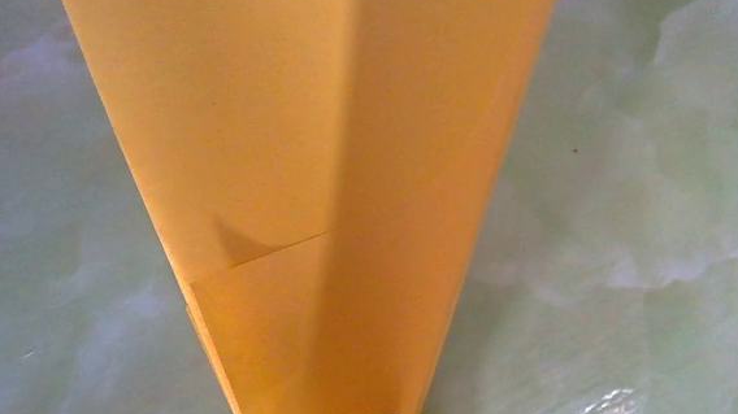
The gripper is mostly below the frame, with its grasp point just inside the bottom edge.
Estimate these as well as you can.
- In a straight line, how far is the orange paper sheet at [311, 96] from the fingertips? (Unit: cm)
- The fingertips are 6.1 centimeters from the orange paper sheet.
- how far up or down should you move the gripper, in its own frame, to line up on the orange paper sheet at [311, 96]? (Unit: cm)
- The gripper's vertical error to the orange paper sheet at [311, 96], expressed in its own frame, is 5.1 centimeters up.
